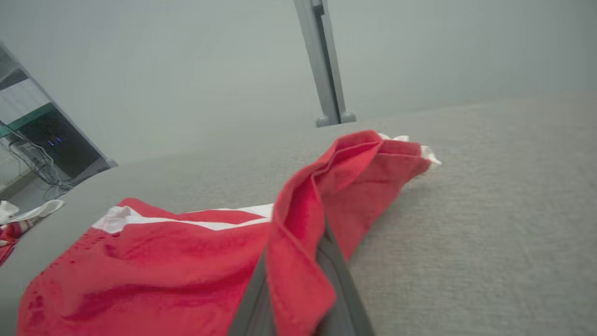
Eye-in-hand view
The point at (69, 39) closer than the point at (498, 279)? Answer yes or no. no
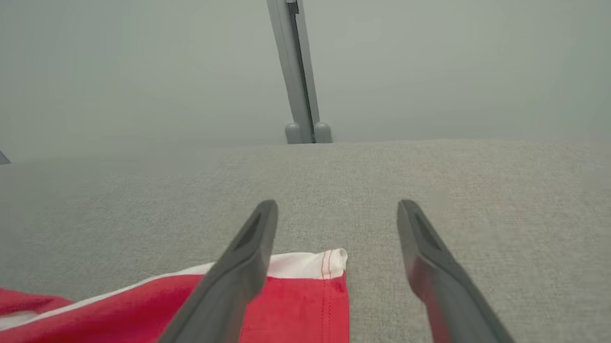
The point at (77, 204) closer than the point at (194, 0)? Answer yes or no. yes
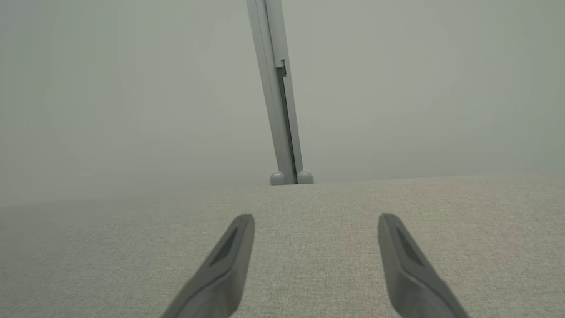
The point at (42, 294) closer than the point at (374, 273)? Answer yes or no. no
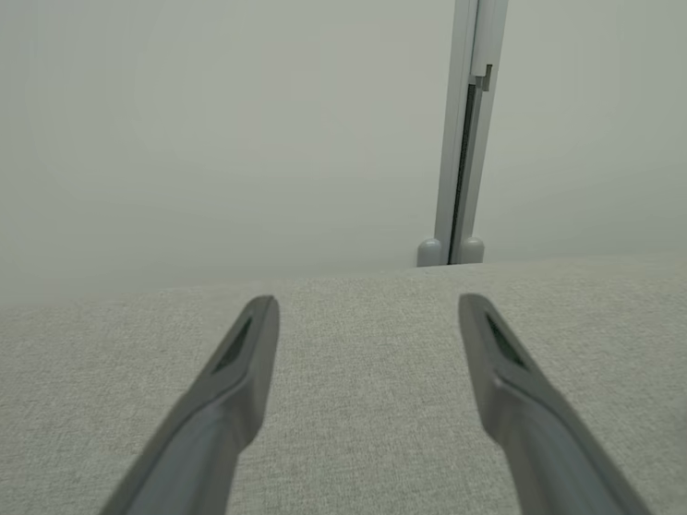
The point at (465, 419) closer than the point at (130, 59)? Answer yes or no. yes
